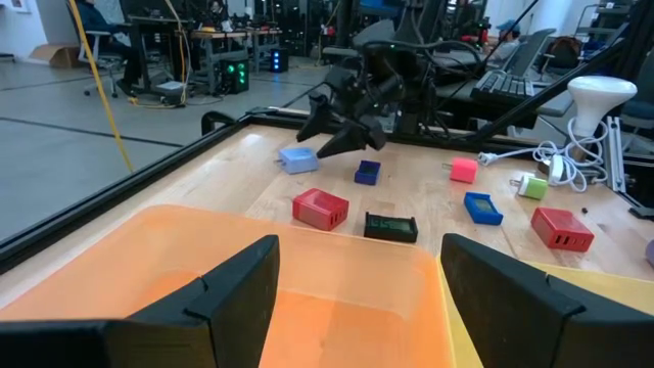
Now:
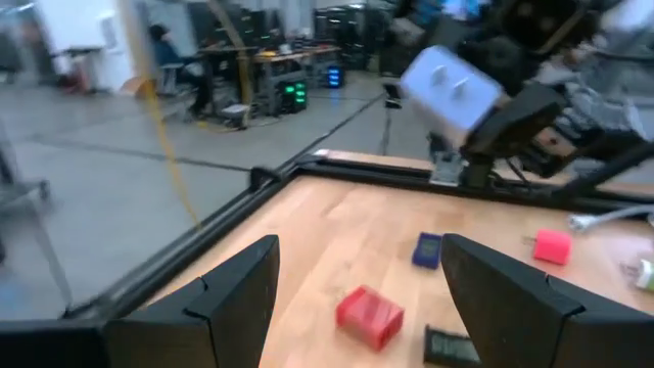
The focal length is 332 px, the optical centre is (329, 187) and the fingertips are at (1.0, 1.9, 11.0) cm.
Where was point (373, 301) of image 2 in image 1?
[323, 195]
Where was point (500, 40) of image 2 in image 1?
out of view
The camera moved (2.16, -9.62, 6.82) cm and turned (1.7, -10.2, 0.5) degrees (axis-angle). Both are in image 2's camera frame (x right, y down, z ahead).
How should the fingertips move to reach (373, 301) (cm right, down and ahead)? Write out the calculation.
In image 1: (323, 195)
Lens distortion: small
With the camera's turn undone = (323, 195) rotated by (-1.7, 10.2, -0.5) degrees = (383, 205)
Shift in y = 205 - 301 = -96 px
Pixels from centre = 205 - 187 = 18 px
Depth = (focal length × move down - pixels from centre × move ahead) / shift = (332 × (-9.62) - 18 × 6.82) / (-96) = (-3193.84 - 122.76) / (-96) = -3316.6 / (-96) = 34.5 cm
Right of the camera = (x - centre x) × depth / focal length = (373 - 329) × 34.5 / 332 = 4.6 cm
Down from the camera = (y - centre y) × depth / focal length = (301 - 187) × 34.5 / 332 = 11.8 cm
Offset = (right, down, depth) - fingertips = (4.6, 11.8, 34.5) - (1.0, 1.9, 11.0) = (3.6, 9.9, 23.5) cm
Would closing now pinch that exact spot? no
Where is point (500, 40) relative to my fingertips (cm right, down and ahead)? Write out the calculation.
In image 1: out of view, so can't triangulate
Depth by eye ≈ 24.8 cm
Right of the camera ≈ 12.9 cm
Down from the camera ≈ -11.1 cm
Offset = (right, down, depth) - fingertips = (12.9, -11.1, 24.8) - (1.0, 1.9, 11.0) = (11.9, -13.0, 13.8) cm
Would closing now pinch that exact spot? no
